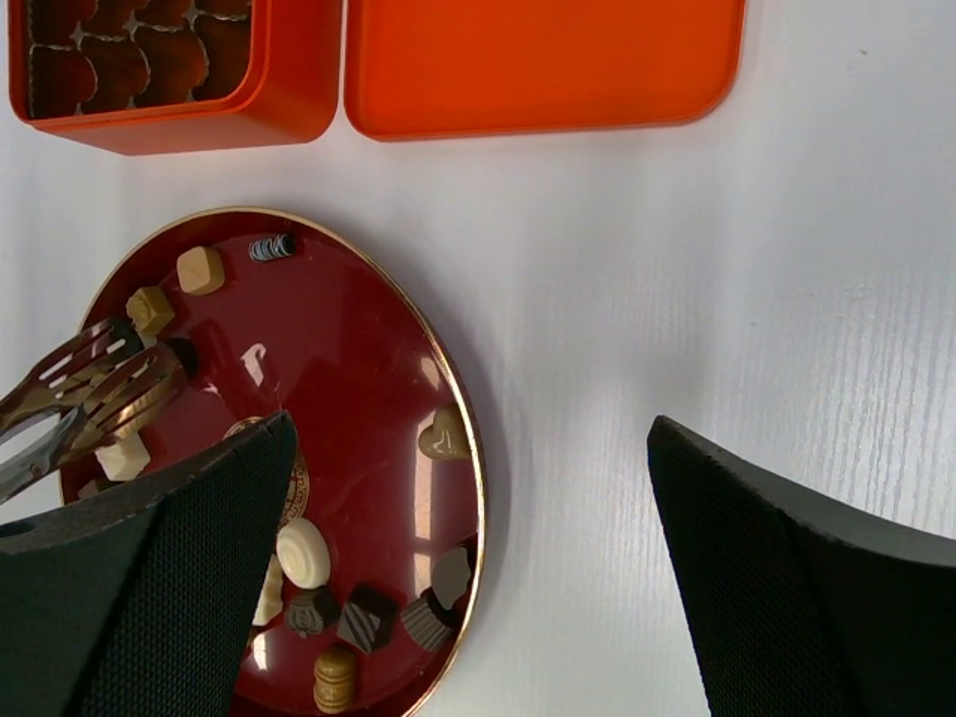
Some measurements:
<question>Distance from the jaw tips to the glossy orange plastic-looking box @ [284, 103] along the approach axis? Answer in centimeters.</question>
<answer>19.4 centimeters</answer>
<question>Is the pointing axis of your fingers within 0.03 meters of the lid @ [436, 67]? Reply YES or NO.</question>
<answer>YES</answer>
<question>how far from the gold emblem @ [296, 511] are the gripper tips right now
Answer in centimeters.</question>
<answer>21.6 centimeters</answer>
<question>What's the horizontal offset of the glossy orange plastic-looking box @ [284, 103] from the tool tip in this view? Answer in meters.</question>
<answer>left by 0.093 meters</answer>
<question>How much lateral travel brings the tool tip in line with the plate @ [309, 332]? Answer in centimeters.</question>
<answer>left by 9.1 centimeters</answer>
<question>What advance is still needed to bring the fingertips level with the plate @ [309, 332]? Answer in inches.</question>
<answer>5.3 inches</answer>
